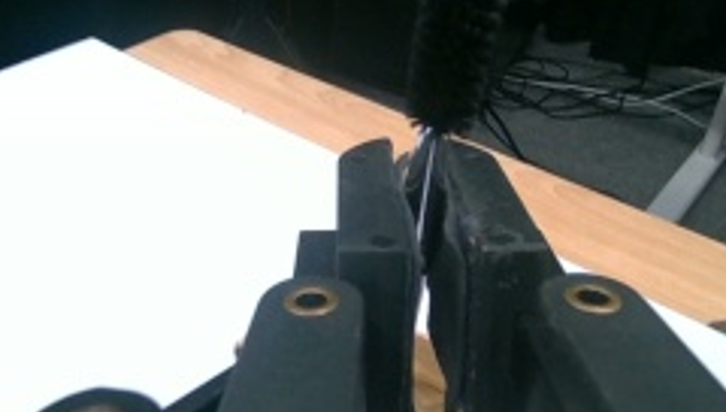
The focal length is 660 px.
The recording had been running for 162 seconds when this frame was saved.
**Question:** What's the camera depth reading for the surface at (682, 243)? Tell me briefly.
**Answer:** Estimated at 41.2 cm.

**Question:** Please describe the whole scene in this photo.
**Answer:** A black gripper holds a dark, bristly brush by its thin, shiny stem. Below it is a light brown tabletop with a large white sheet or board on it. Behind the table are a dark area, a grey floor with tangled cables and a pale slanted leg or post.

**Question:** Could you estimate how far the brush near (461, 7) is from the camera? Tell me briefly.
**Answer:** That's 9.0 cm.

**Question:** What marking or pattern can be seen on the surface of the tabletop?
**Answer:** Wood grain

**Question:** What distance is there between the surface at (660, 101) and the brush near (461, 7)? Tell me briefly.
**Answer:** 199.6 cm

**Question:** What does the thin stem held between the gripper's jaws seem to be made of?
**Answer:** Metal, probably wire

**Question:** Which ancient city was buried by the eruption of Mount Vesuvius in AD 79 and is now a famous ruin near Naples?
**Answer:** Pompeii

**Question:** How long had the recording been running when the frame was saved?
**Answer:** 162 seconds

